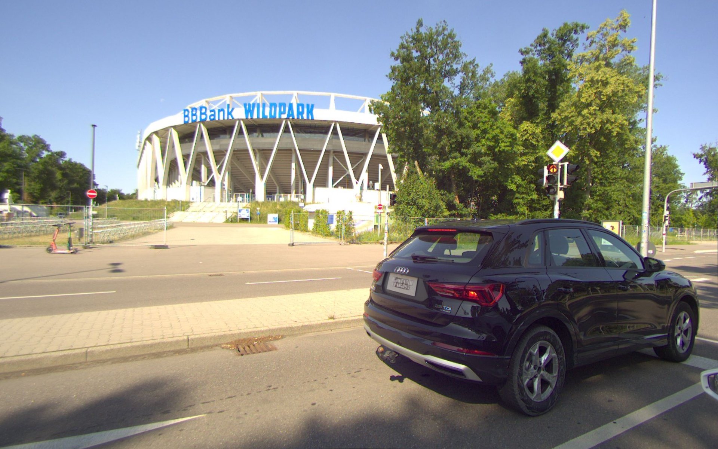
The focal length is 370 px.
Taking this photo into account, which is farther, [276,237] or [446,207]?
[446,207]

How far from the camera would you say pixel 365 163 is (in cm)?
7835

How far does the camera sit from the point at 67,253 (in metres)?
15.0

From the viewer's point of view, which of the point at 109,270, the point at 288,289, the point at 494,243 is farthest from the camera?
the point at 109,270

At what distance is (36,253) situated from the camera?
14500 millimetres

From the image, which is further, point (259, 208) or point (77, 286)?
point (259, 208)

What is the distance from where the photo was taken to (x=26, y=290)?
8.22 metres

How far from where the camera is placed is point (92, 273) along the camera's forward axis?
1104 cm

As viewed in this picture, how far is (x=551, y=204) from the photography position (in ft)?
131

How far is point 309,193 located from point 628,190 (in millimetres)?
53522

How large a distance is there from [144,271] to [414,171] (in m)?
30.7

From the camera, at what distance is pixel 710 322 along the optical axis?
239 inches

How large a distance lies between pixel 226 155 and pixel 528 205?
61.3 metres

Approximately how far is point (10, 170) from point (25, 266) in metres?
63.4

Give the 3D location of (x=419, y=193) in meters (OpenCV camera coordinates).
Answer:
(4.72, -2.68, 30.30)

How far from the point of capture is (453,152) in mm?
30644

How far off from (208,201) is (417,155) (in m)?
46.7

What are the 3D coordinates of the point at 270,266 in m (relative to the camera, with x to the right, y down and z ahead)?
(-3.38, 1.41, 13.70)

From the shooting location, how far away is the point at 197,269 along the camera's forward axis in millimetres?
12633

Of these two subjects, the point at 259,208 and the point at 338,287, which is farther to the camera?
the point at 259,208

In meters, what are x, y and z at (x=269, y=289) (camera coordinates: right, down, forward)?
(-2.19, 1.41, 8.71)

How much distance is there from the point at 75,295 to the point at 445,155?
29.8 m

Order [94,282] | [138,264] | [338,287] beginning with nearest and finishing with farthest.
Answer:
[338,287], [94,282], [138,264]
